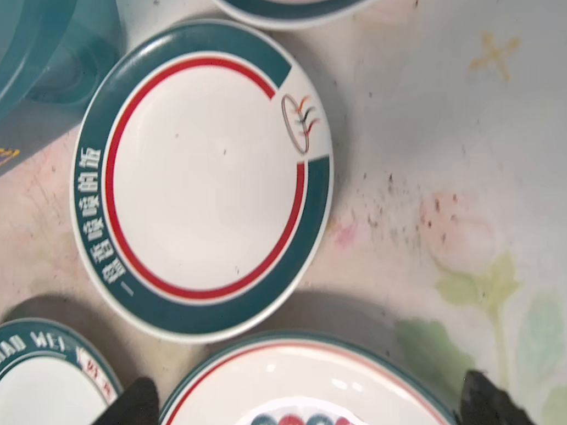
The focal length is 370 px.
Q1. Tell me: right or left, which direction moves the gripper toward the lettered plate at (204, 178)?
A1. left

Q2. On the screen, to get to the white plate at (295, 414), which vertical direction does the lettered plate at (204, 178) need to take?
A2. down

Q3. Measured against the white plate at (295, 414), does the lettered plate at (204, 178) sit left or right in the frame?
A3. left

